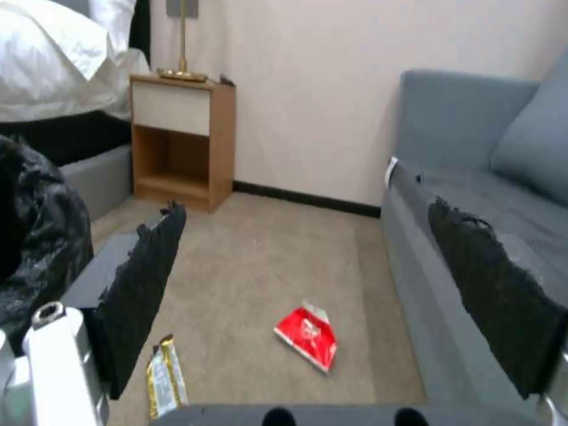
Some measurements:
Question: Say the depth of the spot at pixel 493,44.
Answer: roughly 1.30 metres

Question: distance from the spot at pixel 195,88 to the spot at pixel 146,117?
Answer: roughly 0.26 metres

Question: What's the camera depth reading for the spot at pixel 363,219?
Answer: roughly 1.52 metres

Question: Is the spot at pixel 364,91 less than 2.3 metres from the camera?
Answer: yes

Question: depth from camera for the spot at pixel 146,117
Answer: roughly 1.30 metres

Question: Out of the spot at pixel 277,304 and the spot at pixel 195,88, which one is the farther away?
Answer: the spot at pixel 195,88

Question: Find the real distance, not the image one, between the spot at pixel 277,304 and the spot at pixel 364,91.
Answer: roughly 0.95 metres

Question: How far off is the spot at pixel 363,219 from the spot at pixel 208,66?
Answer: roughly 1.01 metres

